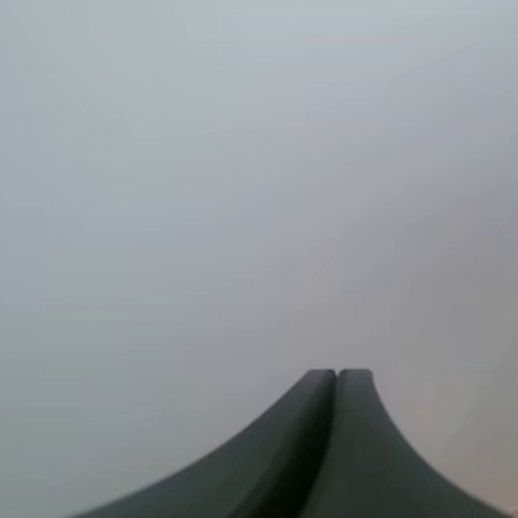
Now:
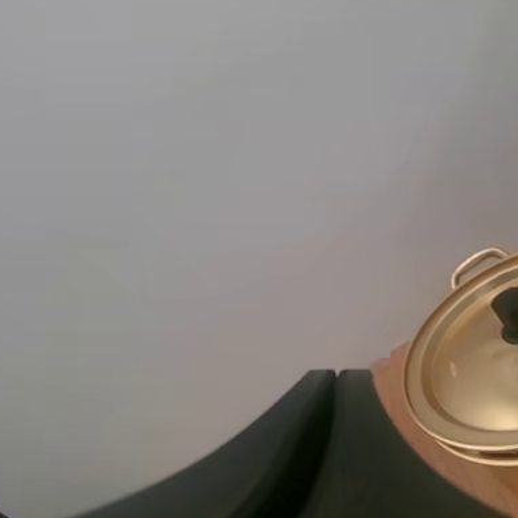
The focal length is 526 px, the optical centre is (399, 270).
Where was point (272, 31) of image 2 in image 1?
[363, 344]
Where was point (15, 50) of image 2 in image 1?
[178, 350]
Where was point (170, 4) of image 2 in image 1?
[296, 326]
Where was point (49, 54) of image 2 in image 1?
[201, 353]
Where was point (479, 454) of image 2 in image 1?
out of view
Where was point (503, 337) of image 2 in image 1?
out of view
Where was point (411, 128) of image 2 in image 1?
[449, 408]
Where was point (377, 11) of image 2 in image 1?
[437, 334]
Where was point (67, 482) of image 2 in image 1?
out of view
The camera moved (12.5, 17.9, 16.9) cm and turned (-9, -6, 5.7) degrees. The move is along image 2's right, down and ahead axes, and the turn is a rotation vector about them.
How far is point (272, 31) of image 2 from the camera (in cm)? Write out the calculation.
Same point in image 1: (363, 344)
Lens distortion: small
Corrected for the turn = (363, 344) rotated by (9, 6, -5.7) degrees = (422, 261)
Disparity in y = 261 - 31 = 230 px
Pixels from centre = 261 - 270 = -9 px
Depth = (focal length * move down - pixels from centre * move ahead) / disparity = (526 * 17.9 - (-9) * 16.9) / 230 = (9415.4 - (-152.1)) / 230 = 9567.5 / 230 = 41.6 cm
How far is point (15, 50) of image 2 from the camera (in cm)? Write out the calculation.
Same point in image 1: (178, 350)
Lens distortion: too large to triangulate
Estimated depth ≈ 38.6 cm
